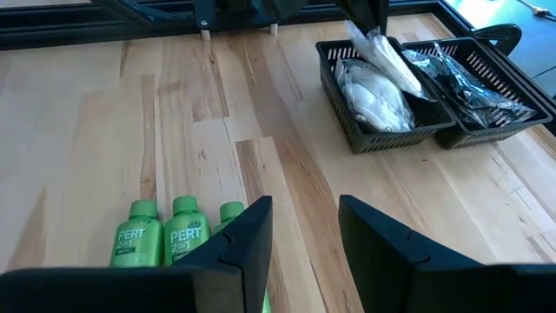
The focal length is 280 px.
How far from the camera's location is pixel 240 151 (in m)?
0.318

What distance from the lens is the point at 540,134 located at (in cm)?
36.7

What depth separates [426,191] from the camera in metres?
0.306

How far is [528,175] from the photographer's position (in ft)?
1.079

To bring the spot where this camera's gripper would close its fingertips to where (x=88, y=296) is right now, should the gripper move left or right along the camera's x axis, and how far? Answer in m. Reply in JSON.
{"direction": "left", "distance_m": 0.035}

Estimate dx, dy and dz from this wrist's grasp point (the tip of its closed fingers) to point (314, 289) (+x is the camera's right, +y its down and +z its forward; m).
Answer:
(0.016, 0.096, 0.133)

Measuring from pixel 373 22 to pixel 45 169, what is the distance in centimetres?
36.9

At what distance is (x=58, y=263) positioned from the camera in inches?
9.42

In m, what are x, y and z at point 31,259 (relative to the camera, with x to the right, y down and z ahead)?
(-0.217, 0.088, 0.239)

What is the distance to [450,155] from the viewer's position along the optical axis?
0.337 m

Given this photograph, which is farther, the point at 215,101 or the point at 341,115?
the point at 215,101

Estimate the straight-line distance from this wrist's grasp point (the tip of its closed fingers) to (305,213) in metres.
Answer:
0.177

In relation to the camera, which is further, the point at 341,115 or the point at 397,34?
the point at 397,34

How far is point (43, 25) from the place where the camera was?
15.64 inches

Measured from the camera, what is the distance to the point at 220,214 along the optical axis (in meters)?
0.258

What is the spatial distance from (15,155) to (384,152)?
403 mm

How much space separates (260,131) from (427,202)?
7.90 inches

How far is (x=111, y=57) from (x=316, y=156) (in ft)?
1.043

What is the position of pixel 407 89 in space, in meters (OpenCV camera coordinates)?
(0.135, -0.073, 0.310)

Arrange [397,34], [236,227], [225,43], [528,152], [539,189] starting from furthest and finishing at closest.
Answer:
[397,34], [225,43], [528,152], [539,189], [236,227]

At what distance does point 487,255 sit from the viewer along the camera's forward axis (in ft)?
0.888

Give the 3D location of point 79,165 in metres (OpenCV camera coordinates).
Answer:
(-0.215, 0.009, 0.293)

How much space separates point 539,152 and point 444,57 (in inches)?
6.68

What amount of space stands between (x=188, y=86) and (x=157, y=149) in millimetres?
104

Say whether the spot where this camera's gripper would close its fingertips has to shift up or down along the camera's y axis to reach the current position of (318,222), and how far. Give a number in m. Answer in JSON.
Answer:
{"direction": "down", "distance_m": 0.046}

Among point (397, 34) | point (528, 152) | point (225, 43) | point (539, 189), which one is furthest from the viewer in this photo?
point (397, 34)

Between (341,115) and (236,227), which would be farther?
(341,115)
